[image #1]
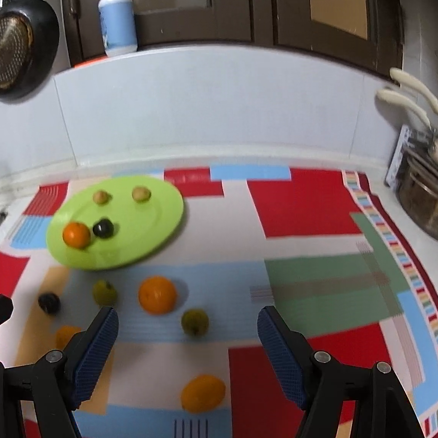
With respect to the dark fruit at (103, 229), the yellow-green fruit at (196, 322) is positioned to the right in the frame.
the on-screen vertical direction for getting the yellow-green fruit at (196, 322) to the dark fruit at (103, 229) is up
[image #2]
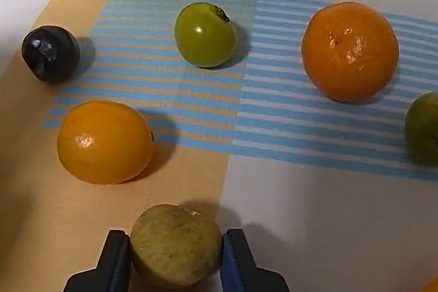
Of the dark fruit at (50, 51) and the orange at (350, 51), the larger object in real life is the orange.
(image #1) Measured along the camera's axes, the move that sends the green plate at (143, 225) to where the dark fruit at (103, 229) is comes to 5.1 centimetres left, 0.6 centimetres down and 2.8 centimetres back.
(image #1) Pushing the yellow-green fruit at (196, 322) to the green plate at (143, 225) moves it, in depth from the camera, farther
